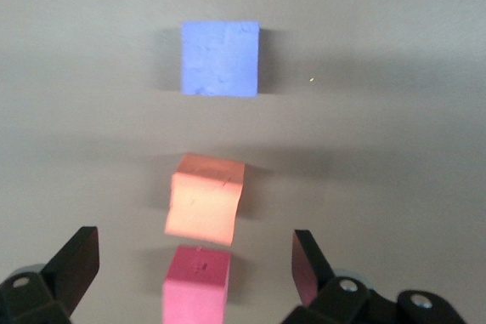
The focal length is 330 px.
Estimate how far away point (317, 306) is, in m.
0.091
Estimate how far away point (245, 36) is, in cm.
25.7
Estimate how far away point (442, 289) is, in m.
0.345
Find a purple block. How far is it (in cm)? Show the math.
Position in the image: (221, 59)
Edge pixels: (181, 59), (258, 59)
Size in the image = 258 - 181 = 77 px
Physical size ~ 6.2 cm
Distance = focal length * physical size / size in the image = 330 * 6.2 / 77 = 26.6 cm
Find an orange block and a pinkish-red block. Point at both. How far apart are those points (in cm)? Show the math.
Orange block: at (205, 201), depth ~ 29.6 cm
Pinkish-red block: at (196, 285), depth ~ 31.5 cm
Offset in the image plane ~ 8.6 cm
Depth offset = 31.5 - 29.6 = 1.9 cm
Distance = sqrt(offset in the image plane**2 + depth offset**2) = sqrt(8.6**2 + 1.9**2) = 8.8 cm
